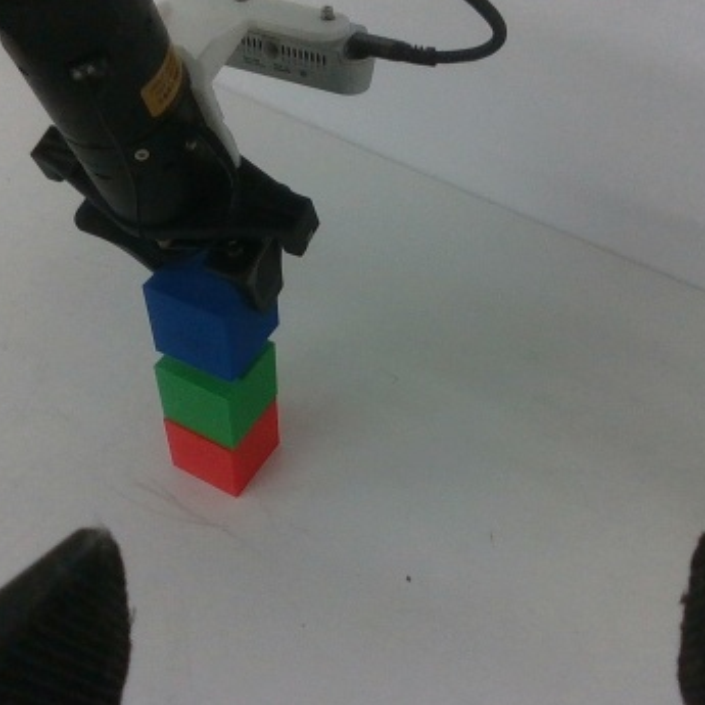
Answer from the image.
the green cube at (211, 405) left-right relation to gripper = Left
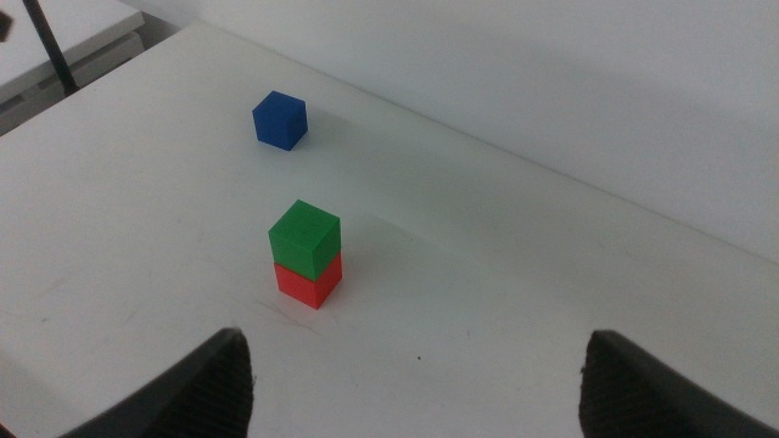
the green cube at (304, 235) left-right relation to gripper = Left
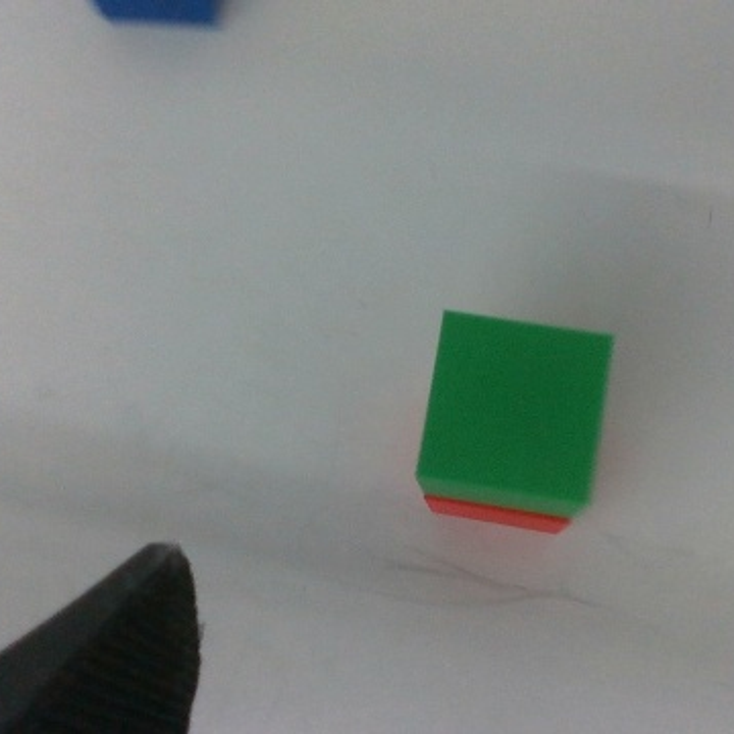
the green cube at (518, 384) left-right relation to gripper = Right
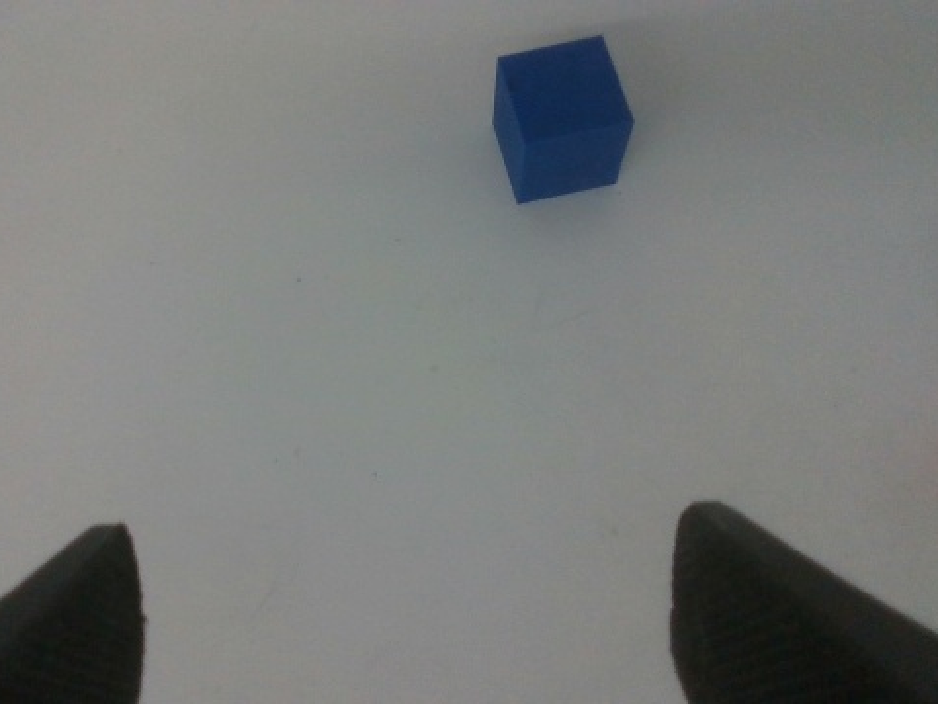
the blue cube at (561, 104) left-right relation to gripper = Right
